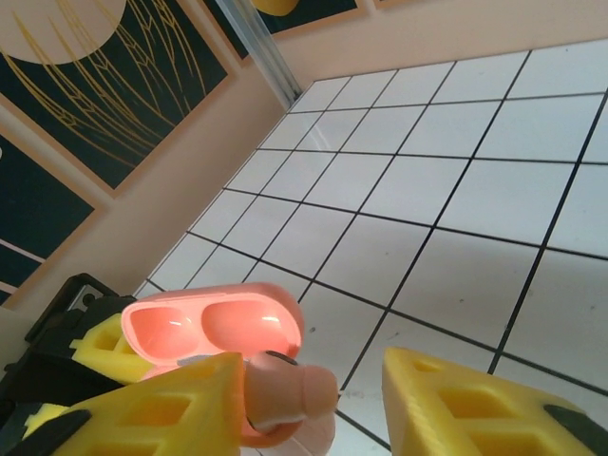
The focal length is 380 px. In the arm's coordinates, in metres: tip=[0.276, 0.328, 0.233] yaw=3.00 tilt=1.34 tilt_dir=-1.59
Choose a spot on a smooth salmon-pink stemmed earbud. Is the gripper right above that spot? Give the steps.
Smooth salmon-pink stemmed earbud: at (285, 391)
Spot straight below the gripper: (312, 370)
Gap right in the image ≈ -0.003 m
Gap up in the image ≈ -0.007 m
Image right, in the arm's axes = (cos(yaw), sin(yaw)) = (cos(3.00), sin(3.00)) = (-0.990, 0.141)
Image up, in the arm's axes = (-sin(yaw), cos(yaw)) = (-0.141, -0.990)
Move = gap right × image right + gap up × image up = -0.003 × (-0.990, 0.141) + (-0.007) × (-0.141, -0.990) = (0.004, 0.007) m
New position = tip + move = (0.276, 0.328) + (0.004, 0.007) = (0.280, 0.335) m
Distance to move = √(0.004² + 0.007²) = 0.008 m
Lined up (within 0.02 m)? 0.008 < 0.02, so yes
